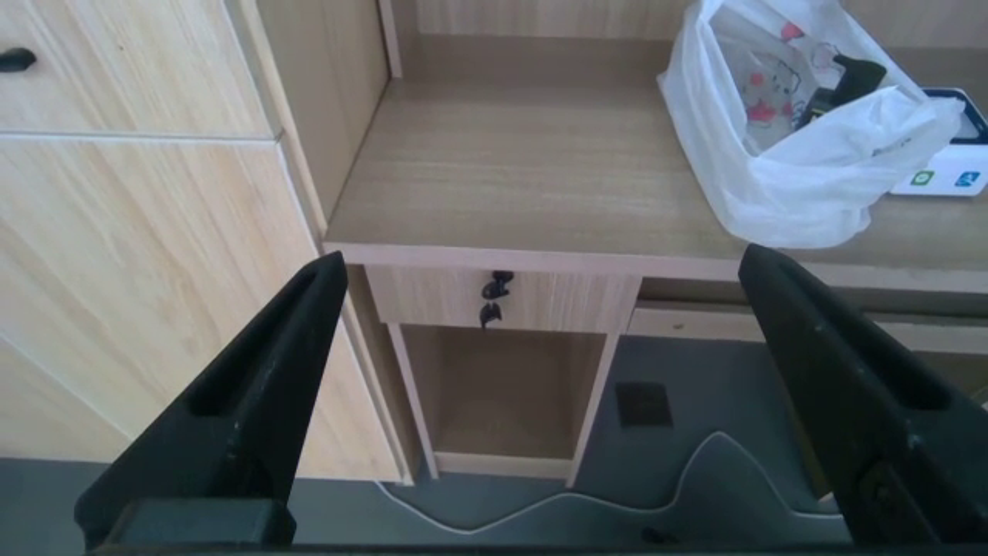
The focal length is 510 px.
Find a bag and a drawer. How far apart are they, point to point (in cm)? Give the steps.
Bag: pixel (794, 184), depth ≈ 40.4 cm
Drawer: pixel (553, 301), depth ≈ 50.9 cm
Offset in the image plane ≈ 20.6 cm
Depth offset = 50.9 - 40.4 = 10.5 cm
Total distance = √(offset in the image plane² + depth offset²) = √(20.6² + 10.5²) = 23.1 cm
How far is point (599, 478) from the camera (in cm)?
92.1
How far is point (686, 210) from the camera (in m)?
0.479
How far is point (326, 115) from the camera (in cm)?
43.4
